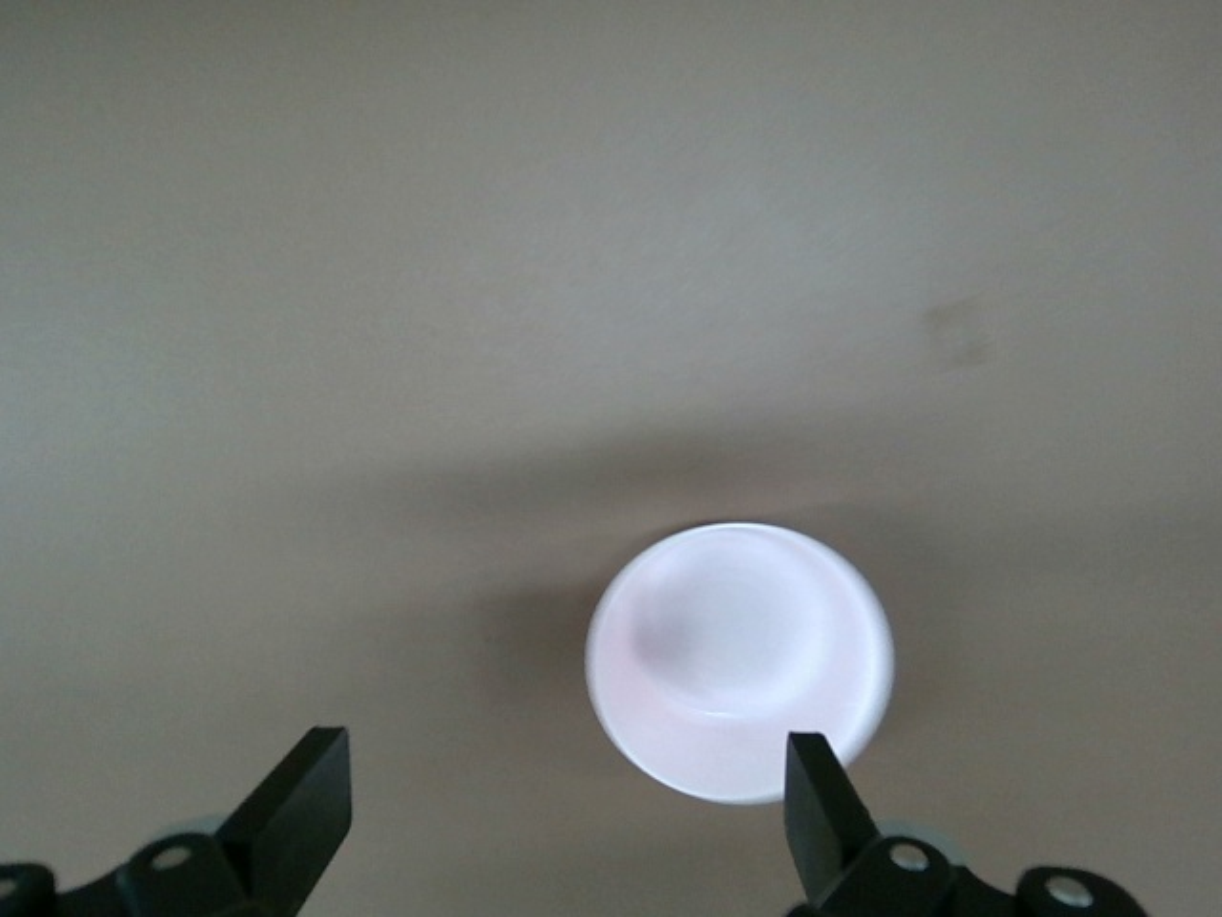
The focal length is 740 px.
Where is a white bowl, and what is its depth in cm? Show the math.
Position in the image: (739, 635)
Opposite edges: (606, 728), (871, 592)
Size in the image = sqrt((871 - 606)**2 + (728 - 592)**2) = 298 px
Real size ~ 12.6 cm
Distance from the camera = focal length * real size / size in the image = 740 * 12.6 / 298 = 31.3 cm
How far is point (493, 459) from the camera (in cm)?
33.5
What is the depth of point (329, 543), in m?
0.344
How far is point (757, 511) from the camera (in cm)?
33.4
